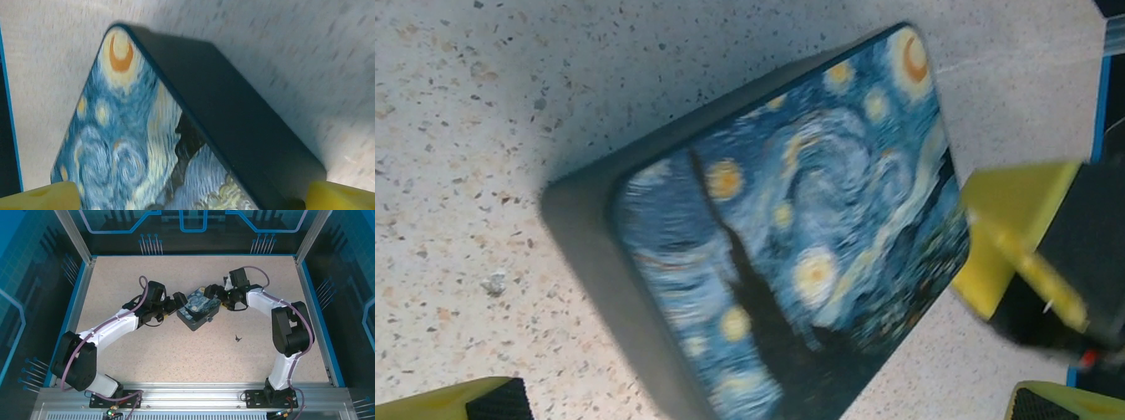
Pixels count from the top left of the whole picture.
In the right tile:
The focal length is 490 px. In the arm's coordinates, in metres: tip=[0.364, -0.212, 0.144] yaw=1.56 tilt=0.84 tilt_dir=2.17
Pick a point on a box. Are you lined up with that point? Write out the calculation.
Box: pixel (782, 265)
Going straight down, the gripper lands at: (543, 306)
Offset right in the picture: about 0.058 m
Offset up in the picture: about 0.018 m
Picture right, in the arm's axes = (cos(yaw), sin(yaw)) = (cos(1.56), sin(1.56)) = (0.011, 1.000)
Picture up, in the arm's axes = (-sin(yaw), cos(yaw)) = (-1.000, 0.011)
Move = offset right * picture right + offset up * picture up = 0.058 * (0.011, 1.000) + 0.018 * (-1.000, 0.011) = (-0.017, 0.058) m
Target = tip + move = (0.364, -0.212) + (-0.017, 0.058) = (0.347, -0.154) m
Distance to move = sqrt((-0.017)^2 + 0.058^2) = 0.060 m
Lined up (within 0.02 m)? 0.060 >= 0.02, so no
